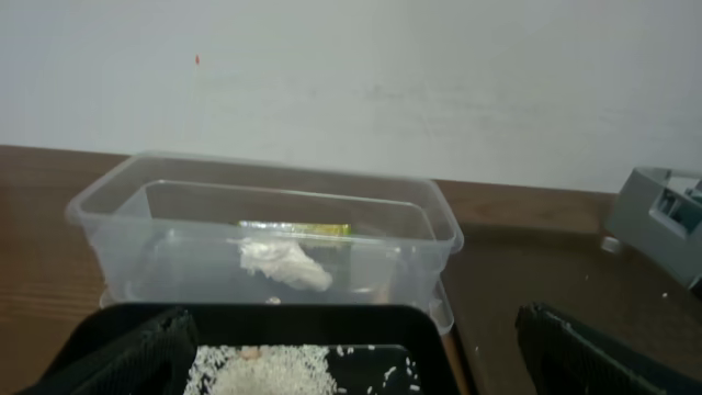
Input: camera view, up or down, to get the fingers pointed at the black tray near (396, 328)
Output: down
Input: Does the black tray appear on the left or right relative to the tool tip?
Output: right
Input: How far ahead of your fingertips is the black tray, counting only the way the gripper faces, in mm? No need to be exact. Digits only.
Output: 157
